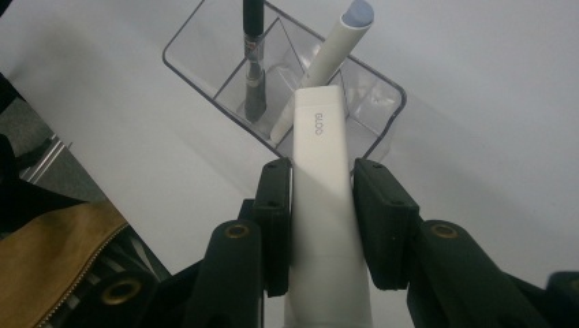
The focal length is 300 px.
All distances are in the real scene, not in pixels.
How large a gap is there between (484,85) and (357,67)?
0.446 ft

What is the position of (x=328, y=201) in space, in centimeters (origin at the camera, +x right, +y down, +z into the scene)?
(1.0, 1.0, 7.9)

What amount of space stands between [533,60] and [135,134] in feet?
1.126

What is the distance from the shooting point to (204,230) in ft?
0.854

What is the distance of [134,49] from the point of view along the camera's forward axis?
0.310 metres

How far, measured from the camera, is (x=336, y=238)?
7.5cm

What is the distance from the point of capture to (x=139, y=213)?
27.9 centimetres

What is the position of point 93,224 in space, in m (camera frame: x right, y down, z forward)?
(-0.211, 0.066, 0.318)

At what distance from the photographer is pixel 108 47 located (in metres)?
0.319

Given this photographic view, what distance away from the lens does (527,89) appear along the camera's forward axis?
0.701 feet

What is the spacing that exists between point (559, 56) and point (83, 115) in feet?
1.397

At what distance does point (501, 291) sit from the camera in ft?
0.163

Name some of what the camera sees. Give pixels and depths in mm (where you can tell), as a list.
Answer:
- white marker [324,185]: 82 mm
- holder [369,103]

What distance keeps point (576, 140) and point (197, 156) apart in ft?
0.951

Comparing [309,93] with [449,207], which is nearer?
[309,93]

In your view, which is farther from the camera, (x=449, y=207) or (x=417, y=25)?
(x=417, y=25)

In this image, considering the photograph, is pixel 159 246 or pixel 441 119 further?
pixel 159 246

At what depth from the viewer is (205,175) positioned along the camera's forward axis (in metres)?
0.268
